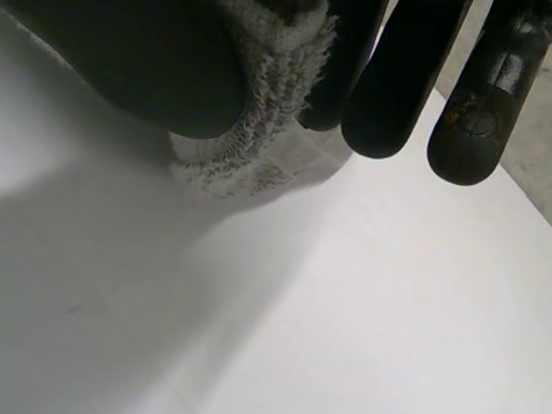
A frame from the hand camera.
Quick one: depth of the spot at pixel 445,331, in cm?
35.4 cm
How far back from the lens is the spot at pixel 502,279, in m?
0.466 m
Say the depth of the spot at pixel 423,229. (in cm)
41.2 cm
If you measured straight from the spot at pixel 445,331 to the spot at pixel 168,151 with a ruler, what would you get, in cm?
21.4 cm
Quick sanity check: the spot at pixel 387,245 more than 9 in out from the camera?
Yes
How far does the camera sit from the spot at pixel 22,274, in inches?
7.6 in
